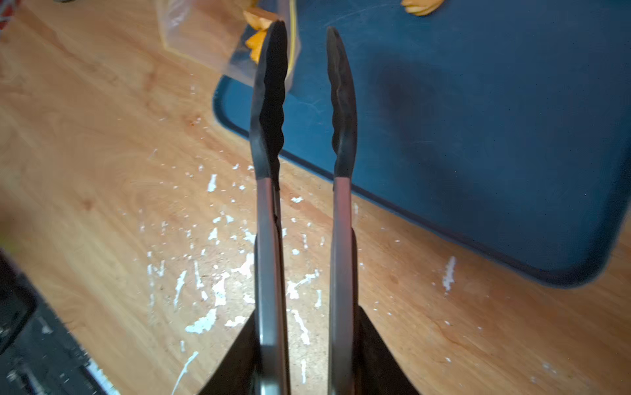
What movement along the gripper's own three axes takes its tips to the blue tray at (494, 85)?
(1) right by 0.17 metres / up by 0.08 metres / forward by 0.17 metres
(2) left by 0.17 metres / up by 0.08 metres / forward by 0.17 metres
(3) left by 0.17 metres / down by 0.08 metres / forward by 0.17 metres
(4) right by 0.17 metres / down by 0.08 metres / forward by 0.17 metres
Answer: (1) right by 0.17 metres / up by 0.08 metres / forward by 0.17 metres
